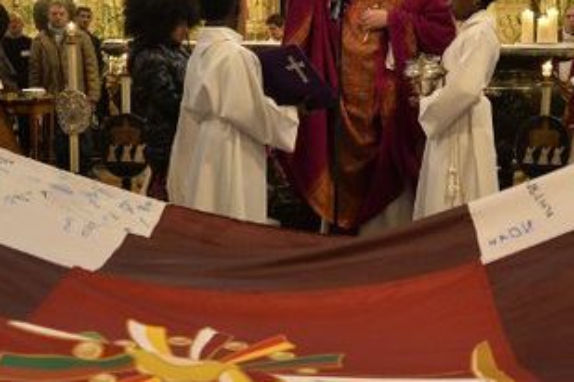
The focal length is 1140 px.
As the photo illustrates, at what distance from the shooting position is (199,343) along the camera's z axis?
6.99 ft

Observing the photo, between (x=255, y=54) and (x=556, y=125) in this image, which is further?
(x=556, y=125)

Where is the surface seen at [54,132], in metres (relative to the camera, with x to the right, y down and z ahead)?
(-1.51, -0.38, 7.53)

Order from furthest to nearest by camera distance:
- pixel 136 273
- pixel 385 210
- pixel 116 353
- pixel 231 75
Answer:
pixel 385 210 > pixel 231 75 > pixel 136 273 > pixel 116 353

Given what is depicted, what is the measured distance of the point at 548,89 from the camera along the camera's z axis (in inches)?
237

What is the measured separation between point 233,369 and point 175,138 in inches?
128

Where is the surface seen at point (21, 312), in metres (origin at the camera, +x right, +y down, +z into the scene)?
(-0.52, 0.24, 2.28)

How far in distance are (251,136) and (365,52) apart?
3.10ft

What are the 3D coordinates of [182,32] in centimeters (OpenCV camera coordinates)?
(-47, -72, 519)

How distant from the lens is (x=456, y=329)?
89.9 inches

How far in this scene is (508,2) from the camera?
50.5 ft

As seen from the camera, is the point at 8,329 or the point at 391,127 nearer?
the point at 8,329

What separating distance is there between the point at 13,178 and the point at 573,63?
18.3 feet

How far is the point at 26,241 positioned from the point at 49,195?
35cm

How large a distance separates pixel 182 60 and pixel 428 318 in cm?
301

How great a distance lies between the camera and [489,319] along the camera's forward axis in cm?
230

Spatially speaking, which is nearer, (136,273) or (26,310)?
(26,310)

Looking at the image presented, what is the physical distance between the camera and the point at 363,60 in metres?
5.47

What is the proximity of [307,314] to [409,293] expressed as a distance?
0.89 feet

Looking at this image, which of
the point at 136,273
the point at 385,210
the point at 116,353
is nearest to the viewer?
the point at 116,353

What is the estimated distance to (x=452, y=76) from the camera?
4.81 meters

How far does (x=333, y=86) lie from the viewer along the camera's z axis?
548 centimetres

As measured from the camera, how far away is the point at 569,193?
2811 millimetres
